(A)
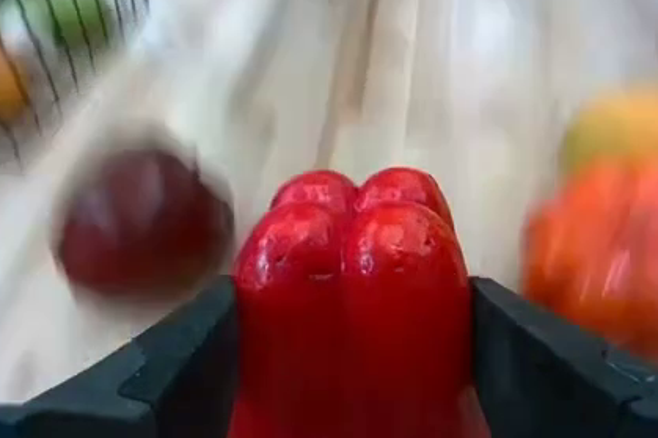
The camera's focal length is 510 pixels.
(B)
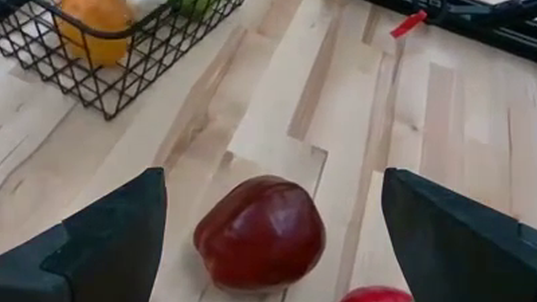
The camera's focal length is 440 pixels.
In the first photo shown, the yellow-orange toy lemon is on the right.
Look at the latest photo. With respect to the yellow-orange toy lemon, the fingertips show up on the right side of the frame.
